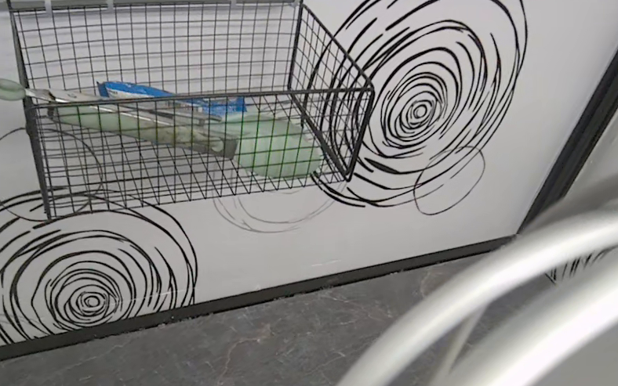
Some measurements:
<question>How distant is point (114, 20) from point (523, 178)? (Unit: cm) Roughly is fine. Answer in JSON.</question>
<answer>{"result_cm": 69}</answer>
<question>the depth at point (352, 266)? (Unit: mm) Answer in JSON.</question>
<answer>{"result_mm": 867}</answer>
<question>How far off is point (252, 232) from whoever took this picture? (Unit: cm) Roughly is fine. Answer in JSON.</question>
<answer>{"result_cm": 75}</answer>
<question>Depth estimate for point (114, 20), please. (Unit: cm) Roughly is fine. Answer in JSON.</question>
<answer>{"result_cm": 49}</answer>
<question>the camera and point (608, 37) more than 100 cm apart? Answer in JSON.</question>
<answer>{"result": false}</answer>
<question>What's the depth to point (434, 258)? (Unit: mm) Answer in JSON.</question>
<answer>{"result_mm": 906}</answer>
